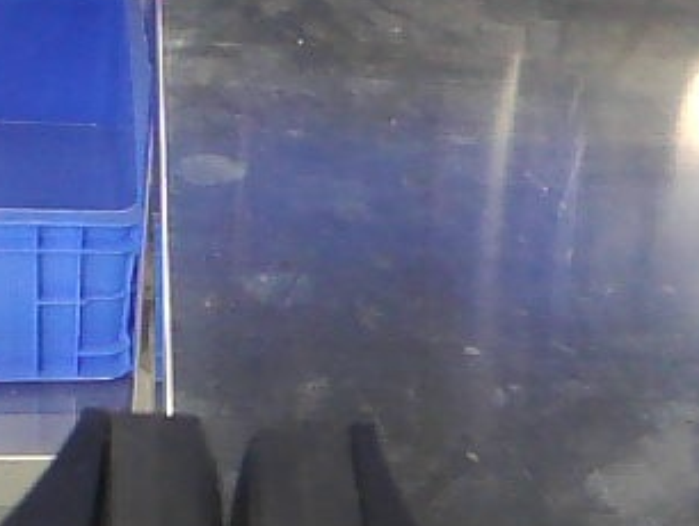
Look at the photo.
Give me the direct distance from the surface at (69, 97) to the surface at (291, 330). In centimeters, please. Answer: In the real scene, the surface at (69, 97) and the surface at (291, 330) are separated by 70.7 centimeters, point to point.
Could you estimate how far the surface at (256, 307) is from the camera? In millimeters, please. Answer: The surface at (256, 307) sits 354 millimeters from the camera.
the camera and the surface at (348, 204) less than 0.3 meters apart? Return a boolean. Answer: false
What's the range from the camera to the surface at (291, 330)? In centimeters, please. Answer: The surface at (291, 330) has a depth from the camera of 35.0 centimeters.
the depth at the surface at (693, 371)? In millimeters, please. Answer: The surface at (693, 371) is at a depth of 370 millimeters.
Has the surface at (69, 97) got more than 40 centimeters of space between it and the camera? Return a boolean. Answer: true
